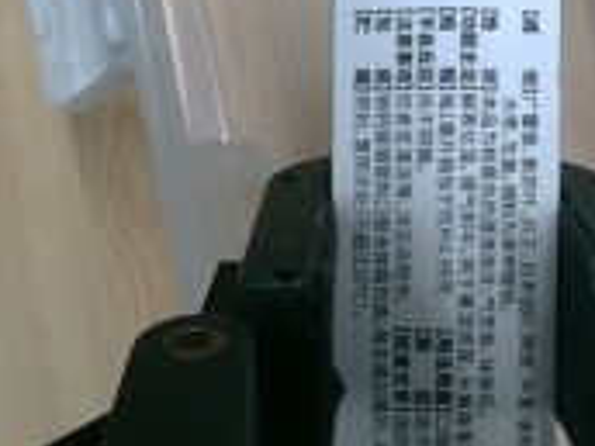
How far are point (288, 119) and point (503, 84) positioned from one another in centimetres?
19.8

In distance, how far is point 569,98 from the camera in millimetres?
276

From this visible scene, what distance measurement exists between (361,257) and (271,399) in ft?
0.07

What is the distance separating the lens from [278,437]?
0.08m

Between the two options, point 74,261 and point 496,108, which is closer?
point 496,108

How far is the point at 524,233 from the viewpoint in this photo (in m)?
0.09

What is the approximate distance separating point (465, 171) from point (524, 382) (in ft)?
0.09

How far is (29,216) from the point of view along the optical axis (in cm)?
28.7

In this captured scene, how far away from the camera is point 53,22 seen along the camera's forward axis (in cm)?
23.1

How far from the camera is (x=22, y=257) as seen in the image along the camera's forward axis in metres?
0.29

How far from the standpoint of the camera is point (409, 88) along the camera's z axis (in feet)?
0.29

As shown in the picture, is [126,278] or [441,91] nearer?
[441,91]

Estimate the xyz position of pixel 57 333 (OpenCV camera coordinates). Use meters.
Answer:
(-0.086, 0.040, 0.285)

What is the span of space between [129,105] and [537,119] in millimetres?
221

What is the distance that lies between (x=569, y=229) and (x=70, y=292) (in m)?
0.23

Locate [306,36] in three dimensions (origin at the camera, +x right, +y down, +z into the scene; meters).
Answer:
(0.004, -0.071, 0.283)

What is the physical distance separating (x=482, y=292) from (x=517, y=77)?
0.086ft

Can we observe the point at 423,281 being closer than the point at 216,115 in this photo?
Yes

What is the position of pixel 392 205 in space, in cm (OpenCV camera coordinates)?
(1.2, -0.2, 9.1)

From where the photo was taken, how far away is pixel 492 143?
0.291 feet

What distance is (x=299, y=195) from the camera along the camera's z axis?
0.09 m
